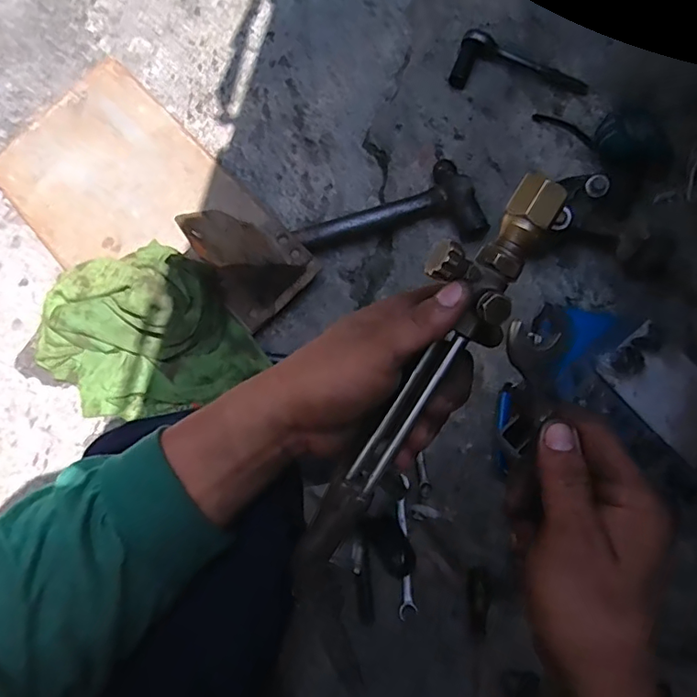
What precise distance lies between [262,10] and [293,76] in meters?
0.170

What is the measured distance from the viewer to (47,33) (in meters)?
0.928

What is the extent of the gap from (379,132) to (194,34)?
397 millimetres

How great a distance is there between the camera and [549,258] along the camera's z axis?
738mm

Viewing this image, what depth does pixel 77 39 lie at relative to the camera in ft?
3.034

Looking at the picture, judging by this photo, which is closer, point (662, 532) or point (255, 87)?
point (662, 532)

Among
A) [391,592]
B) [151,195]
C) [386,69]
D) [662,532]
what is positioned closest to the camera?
[662,532]

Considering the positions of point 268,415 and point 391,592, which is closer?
point 268,415

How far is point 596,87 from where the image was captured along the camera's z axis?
83.7 centimetres

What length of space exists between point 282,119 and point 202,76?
0.170 meters

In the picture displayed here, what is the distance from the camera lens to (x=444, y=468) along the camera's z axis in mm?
671

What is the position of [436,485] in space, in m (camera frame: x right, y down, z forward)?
(0.111, 0.174, 0.668)

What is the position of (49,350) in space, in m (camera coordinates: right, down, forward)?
(-0.398, 0.003, 0.697)

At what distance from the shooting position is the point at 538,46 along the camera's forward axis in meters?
0.862

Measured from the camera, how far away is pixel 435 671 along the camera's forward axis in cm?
60.2

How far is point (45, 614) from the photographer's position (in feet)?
0.851

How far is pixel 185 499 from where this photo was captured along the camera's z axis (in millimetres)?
281

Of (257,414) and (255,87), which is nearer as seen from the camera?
(257,414)

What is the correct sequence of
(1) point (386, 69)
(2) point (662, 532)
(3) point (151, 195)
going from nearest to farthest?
1. (2) point (662, 532)
2. (3) point (151, 195)
3. (1) point (386, 69)

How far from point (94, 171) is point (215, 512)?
0.692 m

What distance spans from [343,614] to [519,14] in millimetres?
950

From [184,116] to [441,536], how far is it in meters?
0.755

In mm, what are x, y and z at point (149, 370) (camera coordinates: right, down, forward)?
(-264, 30, 695)
